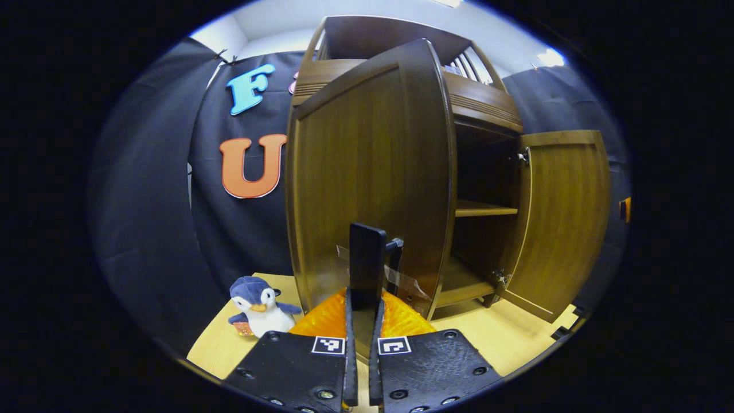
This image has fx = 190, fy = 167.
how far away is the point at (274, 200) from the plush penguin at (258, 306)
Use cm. 49.7 cm
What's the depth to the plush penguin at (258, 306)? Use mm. 264 mm
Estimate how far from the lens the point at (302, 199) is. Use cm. 29.0 cm
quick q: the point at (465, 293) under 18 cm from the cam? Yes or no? No
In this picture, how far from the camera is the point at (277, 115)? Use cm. 62.2 cm
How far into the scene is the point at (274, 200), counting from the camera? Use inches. 26.2 in
